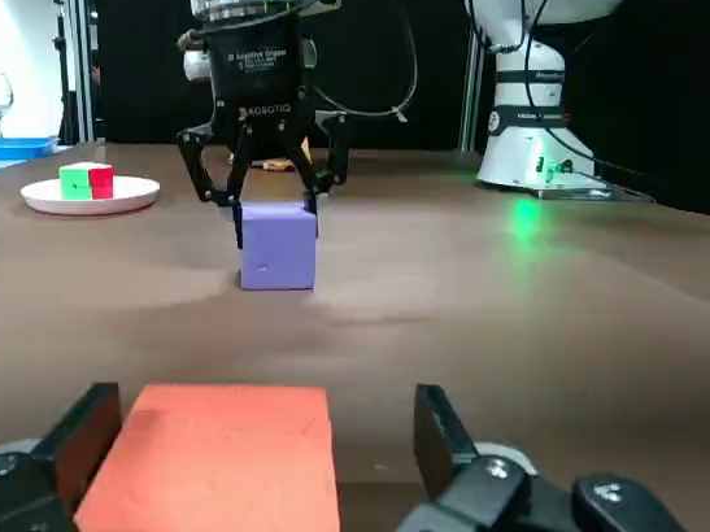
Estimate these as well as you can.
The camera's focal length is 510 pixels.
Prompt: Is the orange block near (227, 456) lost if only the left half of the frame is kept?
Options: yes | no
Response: no

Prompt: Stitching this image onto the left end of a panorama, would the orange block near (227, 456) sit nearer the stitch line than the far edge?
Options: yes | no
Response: no

